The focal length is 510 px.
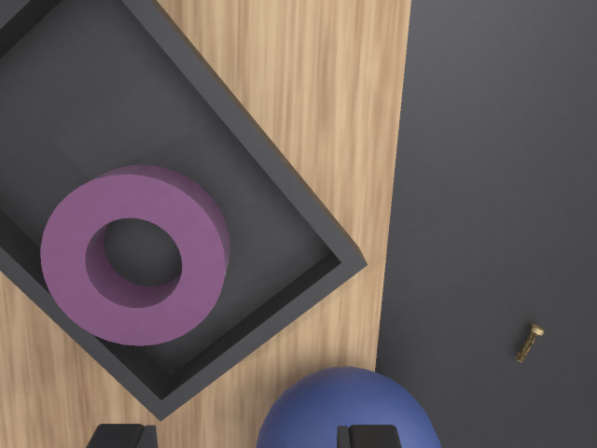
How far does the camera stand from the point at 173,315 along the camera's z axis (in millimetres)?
176

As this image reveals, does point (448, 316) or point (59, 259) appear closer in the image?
point (59, 259)

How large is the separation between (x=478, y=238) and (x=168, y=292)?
0.388ft

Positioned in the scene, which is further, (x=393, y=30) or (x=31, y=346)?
(x=31, y=346)

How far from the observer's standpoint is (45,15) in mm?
166

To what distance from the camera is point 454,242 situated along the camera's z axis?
0.197 metres

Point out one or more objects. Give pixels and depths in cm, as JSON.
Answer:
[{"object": "bolt", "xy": [529, 341], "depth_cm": 20.6}, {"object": "tray", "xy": [147, 113], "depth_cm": 17.6}]

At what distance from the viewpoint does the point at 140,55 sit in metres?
0.171

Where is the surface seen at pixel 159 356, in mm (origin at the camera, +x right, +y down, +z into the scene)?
(-55, 52, 201)

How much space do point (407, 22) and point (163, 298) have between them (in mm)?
126

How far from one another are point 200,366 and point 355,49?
0.127 metres

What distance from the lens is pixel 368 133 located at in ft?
0.604

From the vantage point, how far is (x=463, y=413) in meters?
0.218

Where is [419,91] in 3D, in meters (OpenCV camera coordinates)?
(0.043, -0.047, 0.181)

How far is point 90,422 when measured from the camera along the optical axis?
212mm

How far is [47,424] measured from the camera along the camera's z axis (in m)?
0.211

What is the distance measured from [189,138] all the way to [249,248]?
0.149 ft

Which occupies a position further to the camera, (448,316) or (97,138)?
(448,316)
